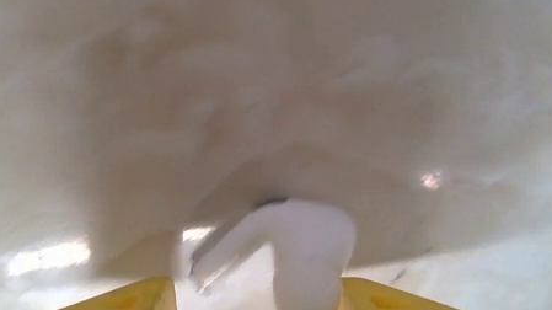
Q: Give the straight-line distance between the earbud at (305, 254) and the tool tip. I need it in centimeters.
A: ~1.3 centimeters
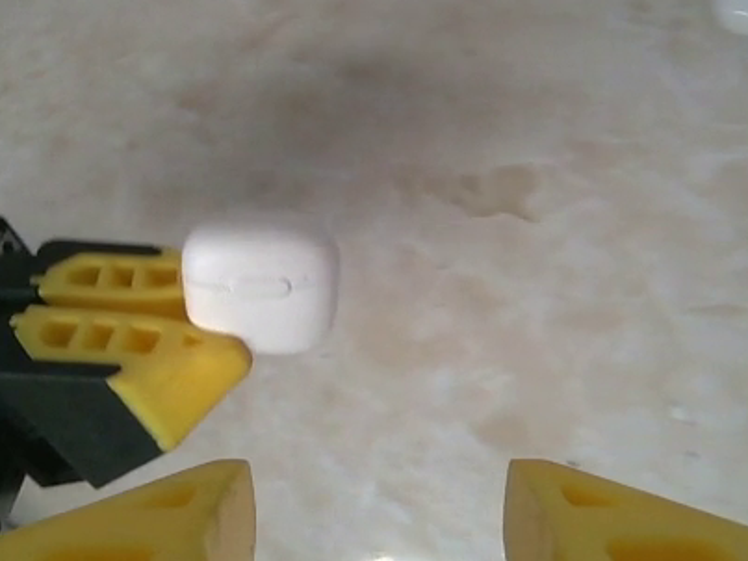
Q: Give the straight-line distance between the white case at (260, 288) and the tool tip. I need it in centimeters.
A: ~11.9 centimeters
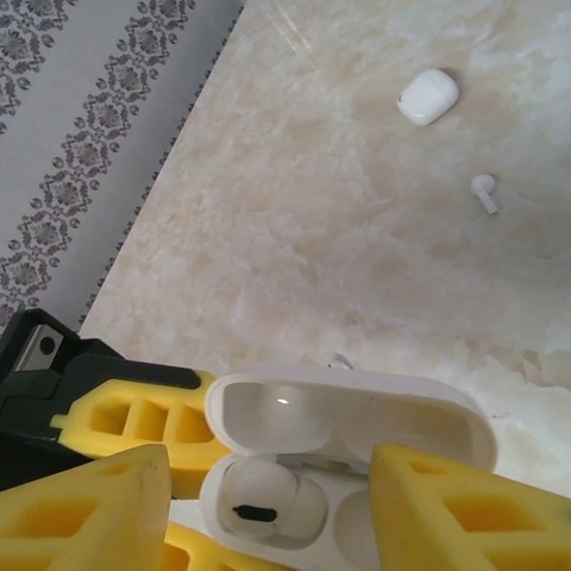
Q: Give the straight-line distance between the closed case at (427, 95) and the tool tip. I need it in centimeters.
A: ~38.3 centimeters
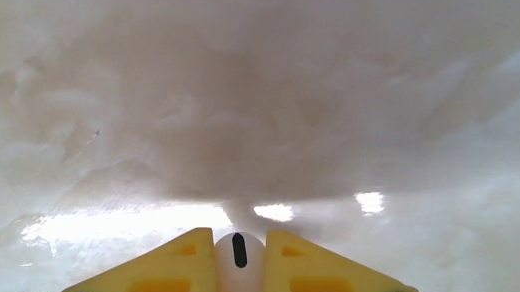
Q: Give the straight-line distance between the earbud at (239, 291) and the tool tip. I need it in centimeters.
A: ~1.0 centimeters
